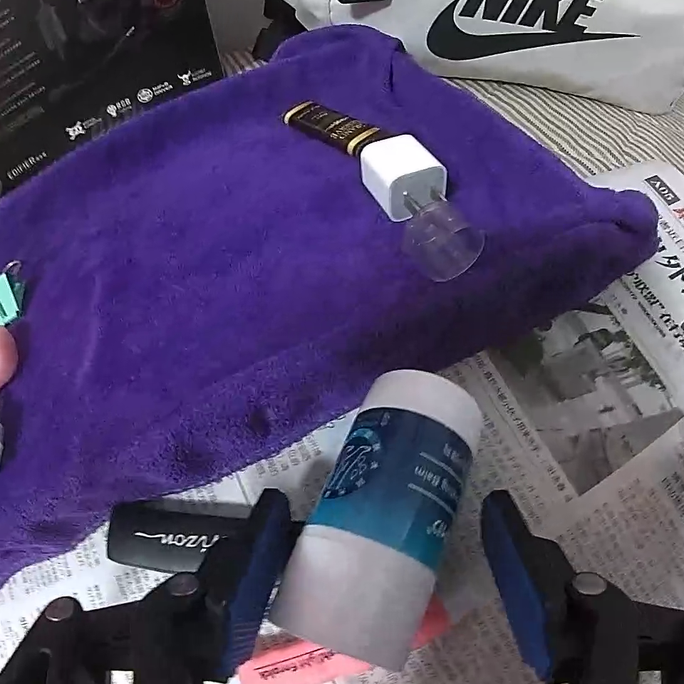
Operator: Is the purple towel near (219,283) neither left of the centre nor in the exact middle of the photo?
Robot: No.
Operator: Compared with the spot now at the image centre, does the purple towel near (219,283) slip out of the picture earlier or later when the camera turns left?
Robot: Later.
